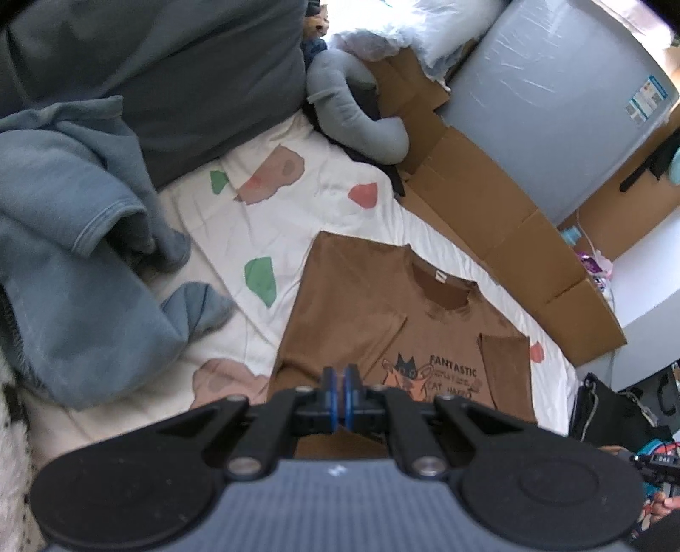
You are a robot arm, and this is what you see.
> Could you estimate how far point x=480, y=253 is from the camera (cm)? Digits only.
78.4
> Could you estimate how far the cream patterned bedsheet @ x=298, y=212 is from the camera (cm)? Digits only.
52.9
> Could you estimate how far the blue-grey garment @ x=72, y=255 is from the camera (cm)? Digits only.
21.1
> Could you estimate how far point x=548, y=247 is from the camera (cm)? Digits only.
64.4
> Could you estimate how far point x=285, y=48 is from the camera (cm)? Digits only.
42.3
> Could you estimate how far point x=572, y=150 is from the camera (cm)? Digits only.
51.5
> What's the depth to point x=154, y=226 (cm)? Digits only.
33.3
